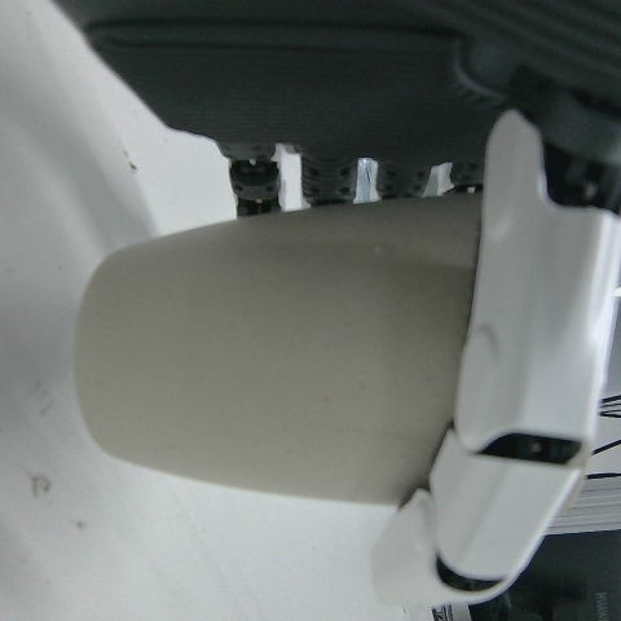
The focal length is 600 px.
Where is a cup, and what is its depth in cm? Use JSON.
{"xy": [281, 356], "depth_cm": 11.5}
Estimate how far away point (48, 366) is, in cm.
19.1
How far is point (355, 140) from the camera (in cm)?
10.3
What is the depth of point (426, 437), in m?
0.110
